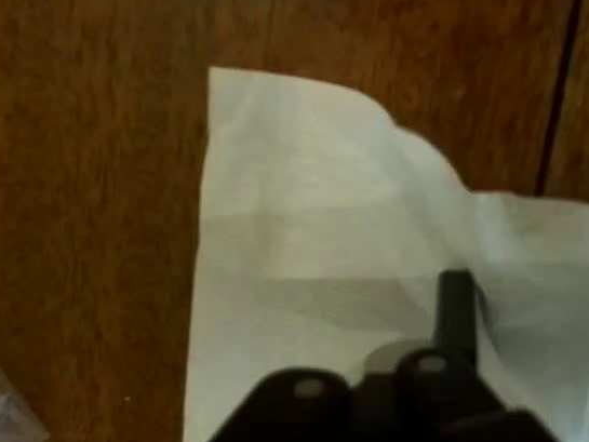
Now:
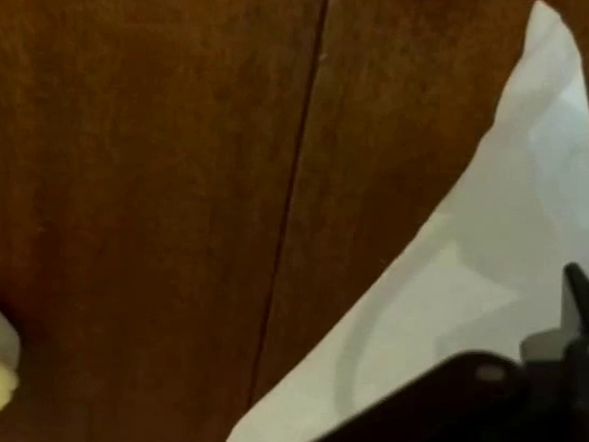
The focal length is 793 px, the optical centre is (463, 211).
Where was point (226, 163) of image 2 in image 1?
out of view
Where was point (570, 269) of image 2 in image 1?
moved
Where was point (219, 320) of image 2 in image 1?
out of view
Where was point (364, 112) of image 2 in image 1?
out of view
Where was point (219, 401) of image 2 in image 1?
out of view
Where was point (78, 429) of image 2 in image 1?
out of view
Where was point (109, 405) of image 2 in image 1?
out of view
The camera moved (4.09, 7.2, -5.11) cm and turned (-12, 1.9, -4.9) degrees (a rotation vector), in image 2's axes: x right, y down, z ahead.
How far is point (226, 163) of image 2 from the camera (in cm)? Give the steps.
Same point in image 1: out of view, so can't triangulate
Estimated depth ≈ 27.3 cm
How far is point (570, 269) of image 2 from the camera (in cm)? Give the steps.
Same point in image 1: it moved, so can't triangulate
Estimated depth ≈ 16.4 cm
